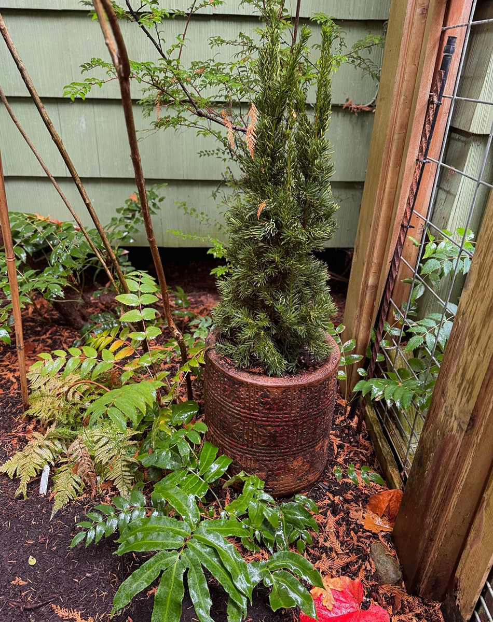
The gray stone sits 1.40 m from the camera.
The fern fronds clump near (114, 455) appears at a camera distance of 1.54 m.
The distance between the lens and the terracotta ceramic pot is 1.43 m.
The straight-line distance between the gray stone near (385, 565) and the pot rim near (275, 380) is 0.53 m.
From the lens, the glossy holly-like leaf near (227, 557) is about 1.21 m away.
The camera is separated from the pot rim by 1.41 m.
From the lens, the surface at (246, 260) is about 1.43 m away.
The conical evergreen tree sits 1.37 m from the camera.
